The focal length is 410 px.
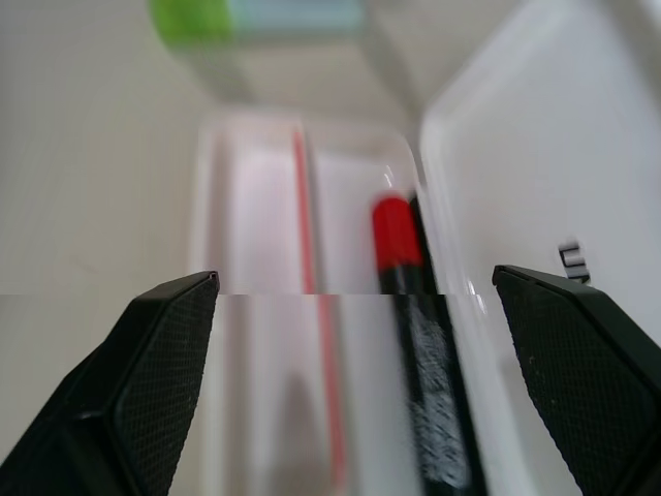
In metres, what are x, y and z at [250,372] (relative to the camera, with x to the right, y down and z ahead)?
(-0.027, 0.045, 0.147)

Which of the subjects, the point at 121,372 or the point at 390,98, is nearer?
the point at 121,372

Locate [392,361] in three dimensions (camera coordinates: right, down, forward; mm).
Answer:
(26, 44, 157)

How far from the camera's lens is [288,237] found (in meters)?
0.172

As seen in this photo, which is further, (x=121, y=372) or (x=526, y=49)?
(x=526, y=49)

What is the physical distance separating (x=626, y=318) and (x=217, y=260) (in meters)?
0.135

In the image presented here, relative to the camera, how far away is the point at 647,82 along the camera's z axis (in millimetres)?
105

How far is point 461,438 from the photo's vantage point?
0.139 metres

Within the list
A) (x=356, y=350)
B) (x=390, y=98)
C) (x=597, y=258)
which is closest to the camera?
(x=597, y=258)

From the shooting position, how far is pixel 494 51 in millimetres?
155

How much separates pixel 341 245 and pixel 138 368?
12.1cm

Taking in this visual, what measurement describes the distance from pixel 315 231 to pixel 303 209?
12 mm

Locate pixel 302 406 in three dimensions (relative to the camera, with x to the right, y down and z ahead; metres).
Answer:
(-0.008, 0.056, 0.144)

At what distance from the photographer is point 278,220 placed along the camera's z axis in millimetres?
175

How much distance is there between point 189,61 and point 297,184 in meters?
0.095

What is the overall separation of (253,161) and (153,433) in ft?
0.454

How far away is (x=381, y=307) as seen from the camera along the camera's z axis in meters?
0.166

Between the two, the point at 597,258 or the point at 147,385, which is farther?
the point at 597,258

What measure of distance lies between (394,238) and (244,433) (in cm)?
9.3

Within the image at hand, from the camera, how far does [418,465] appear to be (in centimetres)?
13.4

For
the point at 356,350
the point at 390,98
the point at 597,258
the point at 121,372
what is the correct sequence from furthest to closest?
the point at 390,98 → the point at 356,350 → the point at 597,258 → the point at 121,372

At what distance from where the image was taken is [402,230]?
17.1cm

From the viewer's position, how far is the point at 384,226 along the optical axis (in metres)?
0.174
